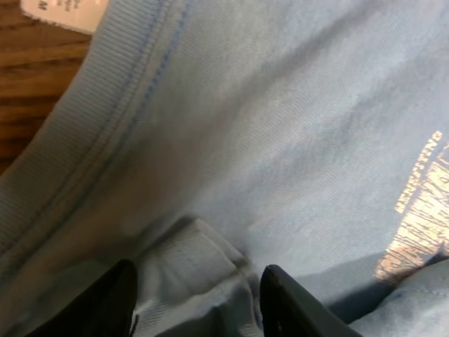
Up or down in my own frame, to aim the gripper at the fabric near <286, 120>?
Up

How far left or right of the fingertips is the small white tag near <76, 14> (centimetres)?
Left by 3.6 cm

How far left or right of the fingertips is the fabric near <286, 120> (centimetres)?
Right by 3.0 cm

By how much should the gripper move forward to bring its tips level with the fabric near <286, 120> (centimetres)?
About 3.1 cm

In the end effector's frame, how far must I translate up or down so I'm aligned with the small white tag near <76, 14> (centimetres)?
Up by 7.4 cm

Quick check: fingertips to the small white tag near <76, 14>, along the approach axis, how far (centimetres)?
About 3.0 cm

